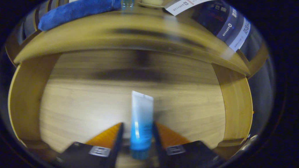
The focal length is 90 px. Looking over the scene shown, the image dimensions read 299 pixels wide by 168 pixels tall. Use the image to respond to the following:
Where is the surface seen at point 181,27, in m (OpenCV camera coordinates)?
(0.068, -0.130, 0.150)

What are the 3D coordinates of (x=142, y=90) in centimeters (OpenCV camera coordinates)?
(-1.4, 1.6, 19.3)

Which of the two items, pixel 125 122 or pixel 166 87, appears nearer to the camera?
pixel 125 122

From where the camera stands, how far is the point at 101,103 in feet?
0.527

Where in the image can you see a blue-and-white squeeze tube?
[140,122]

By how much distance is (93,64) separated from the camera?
203 mm

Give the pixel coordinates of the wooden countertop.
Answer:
[123,29]

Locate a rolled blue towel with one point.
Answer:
(80, 8)

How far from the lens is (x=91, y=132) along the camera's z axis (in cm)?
12.4

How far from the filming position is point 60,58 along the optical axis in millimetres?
188

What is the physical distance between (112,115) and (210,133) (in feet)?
0.764

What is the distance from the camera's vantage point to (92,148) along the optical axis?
57 millimetres

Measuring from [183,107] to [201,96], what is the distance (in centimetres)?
6.7

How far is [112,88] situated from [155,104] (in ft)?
0.306

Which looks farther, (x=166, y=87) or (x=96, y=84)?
(x=166, y=87)

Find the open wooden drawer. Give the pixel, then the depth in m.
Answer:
[80, 107], 0.143 m

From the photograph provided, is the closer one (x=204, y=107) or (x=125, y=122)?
(x=125, y=122)

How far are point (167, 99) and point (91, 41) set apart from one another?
0.177 m

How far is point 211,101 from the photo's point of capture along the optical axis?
0.215 m

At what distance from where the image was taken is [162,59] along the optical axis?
257 mm

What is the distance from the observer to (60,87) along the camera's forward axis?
147 millimetres
